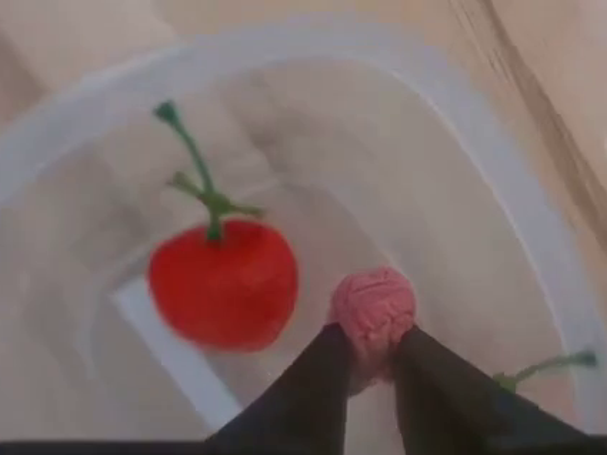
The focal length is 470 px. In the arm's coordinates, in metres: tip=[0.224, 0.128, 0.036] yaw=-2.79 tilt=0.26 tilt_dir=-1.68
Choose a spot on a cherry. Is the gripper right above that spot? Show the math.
Cherry: pixel (222, 283)
Spot straight below the gripper: (372, 337)
Gap right in the picture ≈ -0.037 m
Gap up in the picture ≈ 0.009 m
Picture right, in the arm's axes = (cos(yaw), sin(yaw)) = (cos(-2.79), sin(-2.79)) = (-0.939, -0.344)
Picture up, in the arm's axes = (-sin(yaw), cos(yaw)) = (0.344, -0.939)
Move = gap right * picture right + gap up * picture up = -0.037 * (-0.939, -0.344) + 0.009 * (0.344, -0.939) = (0.038, 0.004) m
Goal = tip + move = (0.224, 0.128) + (0.038, 0.004) = (0.262, 0.132) m
Length of the move = sqrt(0.038^2 + 0.004^2) = 0.038 m
Lined up (within 0.02 m)? 0.038 >= 0.02, so no
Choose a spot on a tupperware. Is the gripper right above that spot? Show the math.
Tupperware: pixel (6, 214)
Spot straight below the gripper: (372, 337)
Gap right in the picture ≈ -0.107 m
Gap up in the picture ≈ 0.028 m
Picture right, in the arm's axes = (cos(yaw), sin(yaw)) = (cos(-2.79), sin(-2.79)) = (-0.939, -0.344)
Picture up, in the arm's axes = (-sin(yaw), cos(yaw)) = (0.344, -0.939)
Move = gap right * picture right + gap up * picture up = -0.107 * (-0.939, -0.344) + 0.028 * (0.344, -0.939) = (0.110, 0.011) m
Goal = tip + move = (0.224, 0.128) + (0.110, 0.011) = (0.334, 0.139) m
Length of the move = sqrt(0.110^2 + 0.011^2) = 0.111 m
Lined up (within 0.02 m)? 0.111 >= 0.02, so no
